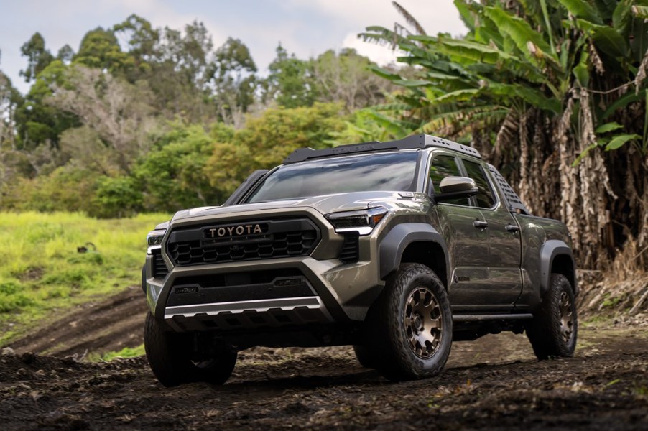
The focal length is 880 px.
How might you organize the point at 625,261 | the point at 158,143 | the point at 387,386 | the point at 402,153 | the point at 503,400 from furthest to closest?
the point at 158,143, the point at 625,261, the point at 402,153, the point at 387,386, the point at 503,400

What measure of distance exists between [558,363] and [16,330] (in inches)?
438

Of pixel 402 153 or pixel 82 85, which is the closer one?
pixel 402 153

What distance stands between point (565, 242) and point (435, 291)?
346 centimetres

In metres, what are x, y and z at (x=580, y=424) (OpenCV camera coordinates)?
(1.04, 0.85, 3.57)

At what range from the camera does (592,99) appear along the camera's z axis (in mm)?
15461

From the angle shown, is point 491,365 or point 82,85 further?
point 82,85

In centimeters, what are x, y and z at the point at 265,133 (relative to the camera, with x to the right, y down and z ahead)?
(-291, -406, 4391)

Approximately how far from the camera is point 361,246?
5.99 meters

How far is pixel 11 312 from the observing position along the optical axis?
661 inches

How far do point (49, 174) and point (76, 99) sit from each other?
25.9ft

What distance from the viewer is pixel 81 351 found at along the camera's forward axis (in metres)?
14.4

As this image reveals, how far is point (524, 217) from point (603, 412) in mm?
5029

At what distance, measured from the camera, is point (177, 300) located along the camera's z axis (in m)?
6.33

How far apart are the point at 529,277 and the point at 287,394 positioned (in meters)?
3.18

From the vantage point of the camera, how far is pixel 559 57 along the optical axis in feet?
51.9

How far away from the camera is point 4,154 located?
65.5 meters

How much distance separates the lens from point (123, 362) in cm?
1011

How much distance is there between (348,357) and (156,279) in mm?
3945

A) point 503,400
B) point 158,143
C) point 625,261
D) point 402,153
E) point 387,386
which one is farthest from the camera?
point 158,143

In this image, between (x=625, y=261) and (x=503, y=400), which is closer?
(x=503, y=400)

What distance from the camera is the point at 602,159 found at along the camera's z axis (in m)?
14.7

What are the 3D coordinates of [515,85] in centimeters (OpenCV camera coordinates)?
(342, -233, 1576)
